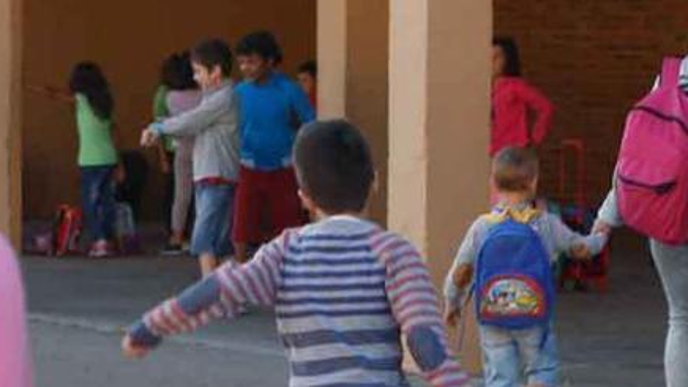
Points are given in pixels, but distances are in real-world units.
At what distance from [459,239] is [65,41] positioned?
12.7 meters

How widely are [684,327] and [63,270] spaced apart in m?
9.96

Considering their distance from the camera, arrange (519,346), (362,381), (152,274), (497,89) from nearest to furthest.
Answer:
(362,381)
(519,346)
(497,89)
(152,274)

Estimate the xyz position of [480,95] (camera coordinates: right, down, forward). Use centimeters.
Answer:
(63, -45, 1355)

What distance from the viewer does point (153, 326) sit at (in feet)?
21.4

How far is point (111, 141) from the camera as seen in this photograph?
22221mm

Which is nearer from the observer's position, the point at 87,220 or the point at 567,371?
the point at 567,371

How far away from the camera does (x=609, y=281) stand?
64.3ft

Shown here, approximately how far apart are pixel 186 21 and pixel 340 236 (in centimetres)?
1958

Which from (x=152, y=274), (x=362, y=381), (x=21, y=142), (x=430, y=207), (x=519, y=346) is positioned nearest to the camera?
(x=362, y=381)

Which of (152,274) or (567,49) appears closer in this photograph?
(152,274)

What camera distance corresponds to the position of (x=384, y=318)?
6758 millimetres

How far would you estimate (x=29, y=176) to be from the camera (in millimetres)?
25459

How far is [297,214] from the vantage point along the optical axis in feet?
56.2

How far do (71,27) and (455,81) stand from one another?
12.7m

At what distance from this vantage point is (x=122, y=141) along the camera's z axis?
26082 millimetres

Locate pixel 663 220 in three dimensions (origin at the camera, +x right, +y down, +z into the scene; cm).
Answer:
(114, 10, 1049)

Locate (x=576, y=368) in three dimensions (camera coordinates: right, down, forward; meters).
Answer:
(1.11, 0.84, 14.13)

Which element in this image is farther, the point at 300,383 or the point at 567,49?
the point at 567,49

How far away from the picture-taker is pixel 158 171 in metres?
25.9

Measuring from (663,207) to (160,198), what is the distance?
51.7ft

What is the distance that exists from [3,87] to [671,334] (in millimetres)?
6818

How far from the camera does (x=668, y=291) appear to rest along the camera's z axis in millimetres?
10824
